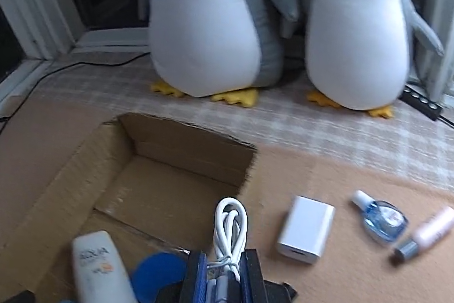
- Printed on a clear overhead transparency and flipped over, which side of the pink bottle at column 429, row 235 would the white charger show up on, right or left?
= right
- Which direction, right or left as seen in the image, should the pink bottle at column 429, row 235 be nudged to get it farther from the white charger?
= right
